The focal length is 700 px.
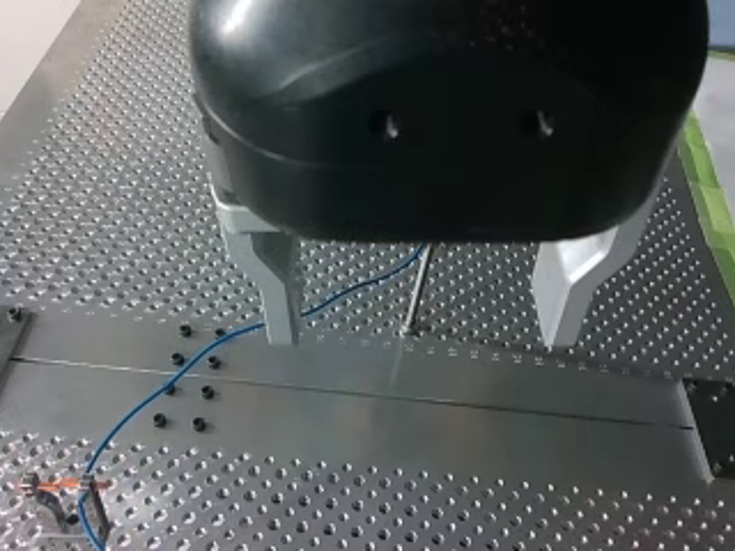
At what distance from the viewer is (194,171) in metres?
0.755

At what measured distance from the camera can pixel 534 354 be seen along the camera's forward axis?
63.6 cm

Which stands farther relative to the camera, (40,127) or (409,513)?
(40,127)

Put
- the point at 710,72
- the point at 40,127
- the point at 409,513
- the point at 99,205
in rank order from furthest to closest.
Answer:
the point at 710,72 > the point at 40,127 > the point at 99,205 > the point at 409,513

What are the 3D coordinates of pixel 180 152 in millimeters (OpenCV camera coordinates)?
(-206, -135, 774)

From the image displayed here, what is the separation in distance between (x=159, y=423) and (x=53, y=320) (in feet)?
0.472

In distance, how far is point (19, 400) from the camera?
542mm

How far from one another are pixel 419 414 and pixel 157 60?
0.584 meters

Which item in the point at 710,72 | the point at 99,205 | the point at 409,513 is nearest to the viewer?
the point at 409,513

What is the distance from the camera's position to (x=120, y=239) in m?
0.672

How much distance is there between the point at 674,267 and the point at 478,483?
35.4 centimetres

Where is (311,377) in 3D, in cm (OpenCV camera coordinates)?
(-4.8, 8.7, 59.0)

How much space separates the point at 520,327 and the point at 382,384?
0.152m

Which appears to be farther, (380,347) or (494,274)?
(494,274)

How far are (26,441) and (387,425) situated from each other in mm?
275

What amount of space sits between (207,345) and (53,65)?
474 mm

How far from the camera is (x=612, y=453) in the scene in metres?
0.573

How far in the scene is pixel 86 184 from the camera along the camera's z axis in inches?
28.30

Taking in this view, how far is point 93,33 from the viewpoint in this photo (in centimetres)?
91.7

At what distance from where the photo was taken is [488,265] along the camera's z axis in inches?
27.95

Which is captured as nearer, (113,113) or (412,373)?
(412,373)

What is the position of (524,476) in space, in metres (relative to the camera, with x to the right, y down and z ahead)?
(0.125, 0.159, 0.549)

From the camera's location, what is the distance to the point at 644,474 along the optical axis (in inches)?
22.17
